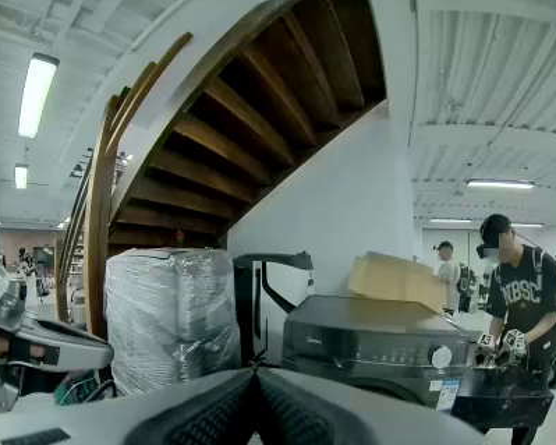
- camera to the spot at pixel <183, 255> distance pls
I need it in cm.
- Roughly 85.2 cm.
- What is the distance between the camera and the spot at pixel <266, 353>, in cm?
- Roughly 131.3 cm.
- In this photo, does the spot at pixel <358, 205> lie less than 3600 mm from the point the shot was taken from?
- Yes.
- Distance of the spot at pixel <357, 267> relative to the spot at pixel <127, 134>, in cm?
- Roughly 226.3 cm.
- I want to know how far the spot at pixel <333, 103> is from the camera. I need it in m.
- Roughly 1.652 m.
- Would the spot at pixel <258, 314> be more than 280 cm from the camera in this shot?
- No.
